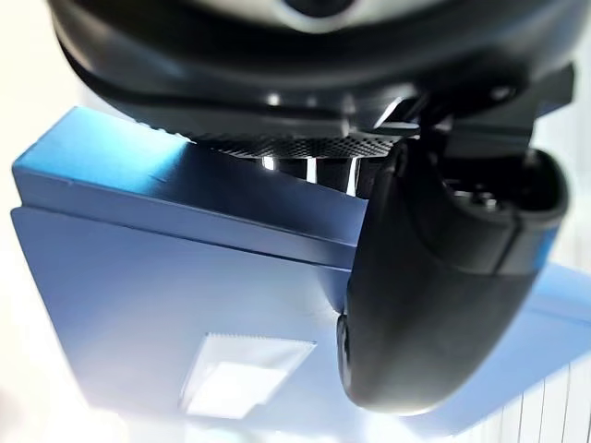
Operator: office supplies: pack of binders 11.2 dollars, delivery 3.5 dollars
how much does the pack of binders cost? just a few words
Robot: 11.2 dollars
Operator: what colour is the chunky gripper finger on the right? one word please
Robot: black
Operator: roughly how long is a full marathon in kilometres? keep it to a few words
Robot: about 42 kilometres
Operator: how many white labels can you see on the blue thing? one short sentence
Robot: there is one white label on it.
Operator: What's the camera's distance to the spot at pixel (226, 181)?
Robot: about 8.2 cm
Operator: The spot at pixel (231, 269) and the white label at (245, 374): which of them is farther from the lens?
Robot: the white label at (245, 374)
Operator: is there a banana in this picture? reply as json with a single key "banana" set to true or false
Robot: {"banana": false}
